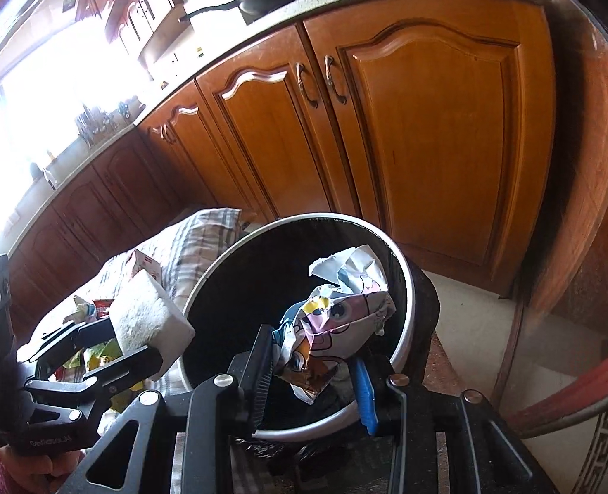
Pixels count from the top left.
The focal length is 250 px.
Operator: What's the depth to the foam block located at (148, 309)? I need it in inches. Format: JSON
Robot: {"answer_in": 5.5}
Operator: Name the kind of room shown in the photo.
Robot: A kitchen
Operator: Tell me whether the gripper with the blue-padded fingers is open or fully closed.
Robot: Partly open
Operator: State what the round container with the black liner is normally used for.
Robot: Holding rubbish
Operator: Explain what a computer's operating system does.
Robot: It manages the computer's hardware and lets other programs run.
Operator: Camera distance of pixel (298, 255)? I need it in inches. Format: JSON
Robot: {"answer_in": 10.8}
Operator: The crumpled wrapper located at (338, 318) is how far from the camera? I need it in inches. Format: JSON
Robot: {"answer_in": 3.6}
